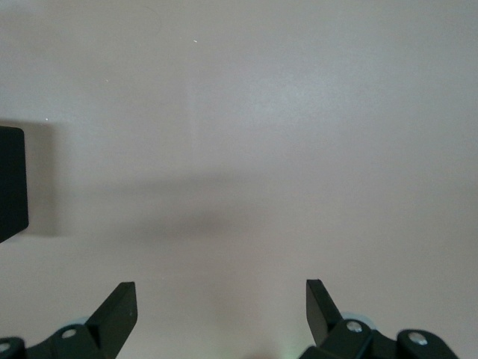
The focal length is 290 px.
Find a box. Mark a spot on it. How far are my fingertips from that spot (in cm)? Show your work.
Where the fingertips would meet: pixel (221, 286), depth ~ 16.4 cm
Box: pixel (11, 184), depth ~ 57.7 cm
Ahead = object depth - fingertip depth = 57.7 - 16.4 = 41.3 cm
Right of the fingertips ~ -45.1 cm
Down from the fingertips ~ -5.2 cm
Straight-line distance = sqrt(ahead**2 + right**2 + down**2) = sqrt(41.3**2 + (-45.1)**2 + (-5.2)**2) = 61.4 cm
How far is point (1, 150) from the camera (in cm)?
54.6
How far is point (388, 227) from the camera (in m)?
0.632
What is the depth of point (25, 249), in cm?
66.3
